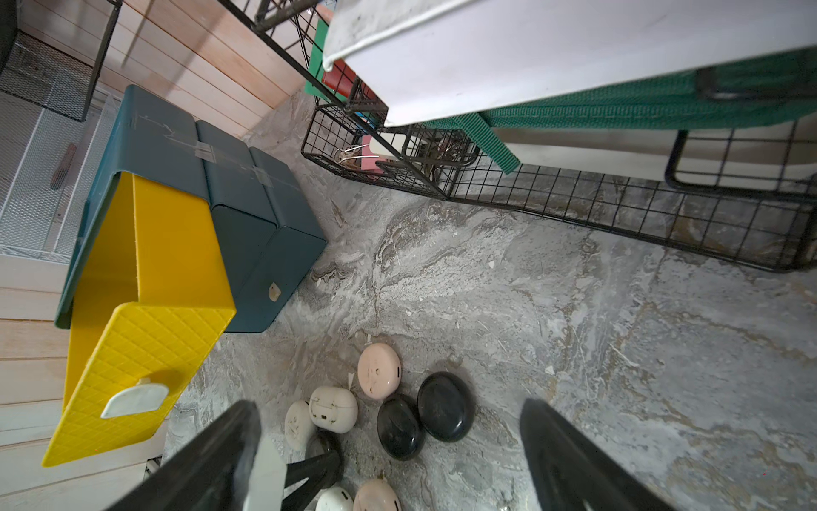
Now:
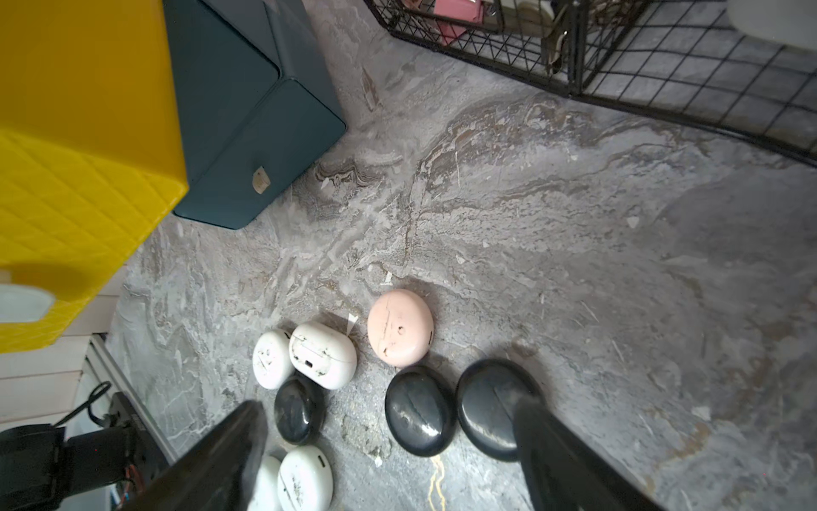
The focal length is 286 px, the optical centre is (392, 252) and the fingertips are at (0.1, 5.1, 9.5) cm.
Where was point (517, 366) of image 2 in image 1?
[452, 375]
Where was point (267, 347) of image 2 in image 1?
[293, 415]
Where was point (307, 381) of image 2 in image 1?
[325, 434]
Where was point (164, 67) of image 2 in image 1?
[217, 253]
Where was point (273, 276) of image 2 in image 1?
[292, 361]
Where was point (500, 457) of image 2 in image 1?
[453, 438]
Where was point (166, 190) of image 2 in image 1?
[227, 315]
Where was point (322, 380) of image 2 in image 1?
[334, 426]
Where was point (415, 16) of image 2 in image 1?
[352, 172]
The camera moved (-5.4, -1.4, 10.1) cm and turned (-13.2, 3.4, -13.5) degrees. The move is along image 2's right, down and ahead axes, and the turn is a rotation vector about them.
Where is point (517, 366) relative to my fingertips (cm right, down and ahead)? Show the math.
Same point in image 1: (452, 375)
Lens distortion: small
Without the rotation = (452, 375) rotated by (13.2, -3.4, 13.5) degrees = (410, 310)
Disparity in x = 410 - 517 = -107 px
Pixels from centre = 410 - 392 = 18 px
Depth = (focal length · move right - pixels from centre · move ahead) / disparity = (286 · (-5.4) - 18 · 10.1) / (-107) = (-1544.4 - 181.8) / (-107) = -1726.2 / (-107) = 16.1 cm
Right of the camera ≈ 7.1 cm
Down from the camera ≈ 6.0 cm
Offset = (right, down, depth) - fingertips = (7.1, 6.0, 16.1) - (0.1, 5.1, 9.5) = (7.0, 0.9, 6.6) cm
Would closing now pinch that exact spot? no
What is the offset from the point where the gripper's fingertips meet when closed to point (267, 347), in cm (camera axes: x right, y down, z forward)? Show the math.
Same point in image 1: (293, 415)
Lens distortion: small, but non-square pixels can throw off triangulation
Depth by eye ≈ 26.2 cm
Right of the camera ≈ -11.5 cm
Down from the camera ≈ 8.1 cm
Offset = (right, down, depth) - fingertips = (-11.5, 8.1, 26.2) - (0.1, 5.1, 9.5) = (-11.6, 3.0, 16.7) cm
Would closing now pinch that exact spot? no
